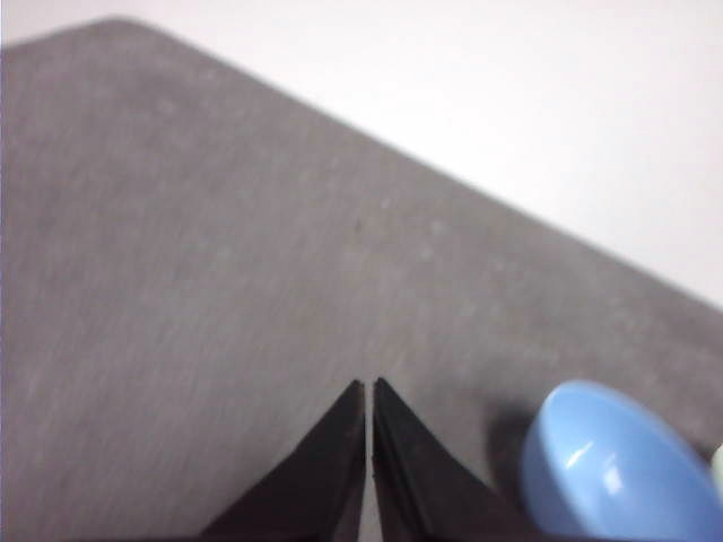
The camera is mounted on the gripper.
In the wrist camera view, aligning the jaws with the blue bowl near (616, 468) takes a move of sixteen centimetres right and seventeen centimetres down.
The forward distance from the fingertips along the tool axis to the blue bowl near (616, 468) is seventeen centimetres.
